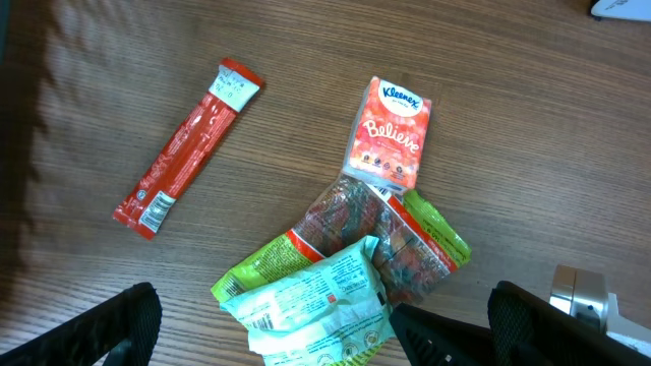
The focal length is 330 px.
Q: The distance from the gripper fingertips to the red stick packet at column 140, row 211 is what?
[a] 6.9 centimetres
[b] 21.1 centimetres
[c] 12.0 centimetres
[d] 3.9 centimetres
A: b
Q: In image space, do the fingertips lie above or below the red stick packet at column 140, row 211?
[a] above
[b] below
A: b
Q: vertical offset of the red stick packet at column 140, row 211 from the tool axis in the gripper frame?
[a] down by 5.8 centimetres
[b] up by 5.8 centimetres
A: a
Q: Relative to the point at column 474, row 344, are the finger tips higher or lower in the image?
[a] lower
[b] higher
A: b
